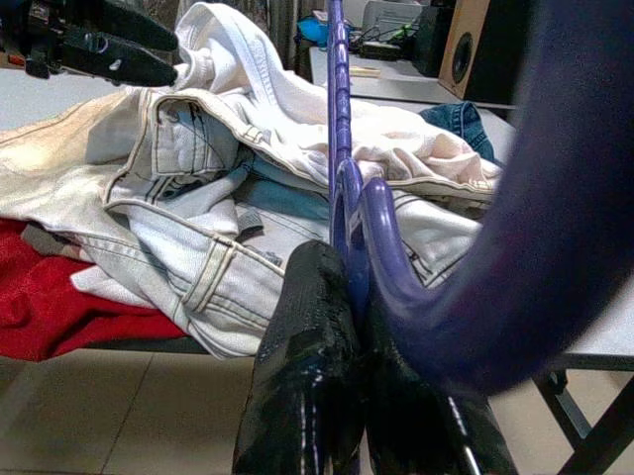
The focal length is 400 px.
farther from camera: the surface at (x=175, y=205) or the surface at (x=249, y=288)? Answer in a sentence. Of the surface at (x=175, y=205) and the surface at (x=249, y=288), the one farther from the camera is the surface at (x=175, y=205).
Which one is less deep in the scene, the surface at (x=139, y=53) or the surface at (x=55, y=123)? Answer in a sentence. In the depth comparison of the surface at (x=139, y=53) and the surface at (x=55, y=123), the closer one is the surface at (x=139, y=53).
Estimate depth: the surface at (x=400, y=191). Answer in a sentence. From the lens, the surface at (x=400, y=191) is about 25.5 cm away.
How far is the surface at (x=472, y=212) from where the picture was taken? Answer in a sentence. The distance from the camera to the surface at (x=472, y=212) comes out to 27.3 cm.
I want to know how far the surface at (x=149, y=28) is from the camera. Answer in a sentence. Looking through the camera, the surface at (x=149, y=28) is about 28.2 cm away.
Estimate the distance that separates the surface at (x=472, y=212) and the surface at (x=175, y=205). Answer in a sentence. The surface at (x=472, y=212) and the surface at (x=175, y=205) are 21.0 cm apart.
